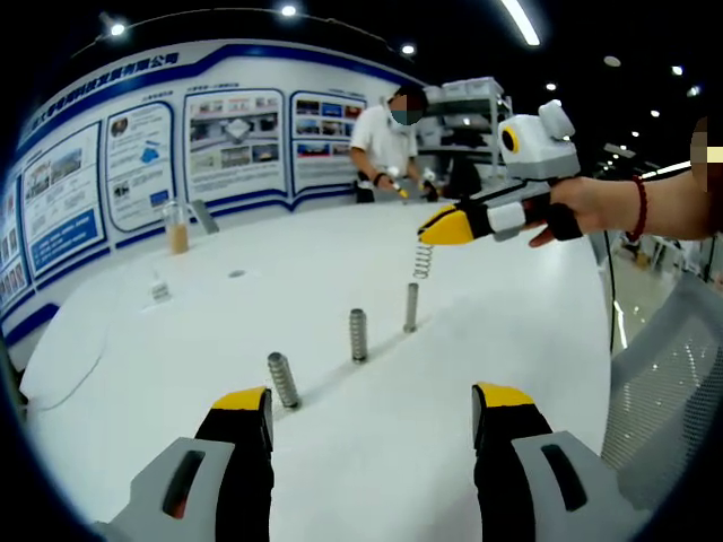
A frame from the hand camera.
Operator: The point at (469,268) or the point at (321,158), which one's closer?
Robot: the point at (469,268)
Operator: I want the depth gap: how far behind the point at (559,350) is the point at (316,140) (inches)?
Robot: ~75.1 inches
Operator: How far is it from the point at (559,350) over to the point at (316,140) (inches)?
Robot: ~99.3 inches
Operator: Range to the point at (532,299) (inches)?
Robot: ~12.6 inches
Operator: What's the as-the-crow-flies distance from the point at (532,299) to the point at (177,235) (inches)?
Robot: ~36.8 inches
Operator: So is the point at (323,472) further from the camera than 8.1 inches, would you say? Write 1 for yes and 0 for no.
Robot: 0
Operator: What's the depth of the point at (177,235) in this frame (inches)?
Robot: ~23.2 inches
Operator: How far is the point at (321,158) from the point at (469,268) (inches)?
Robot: ~88.8 inches
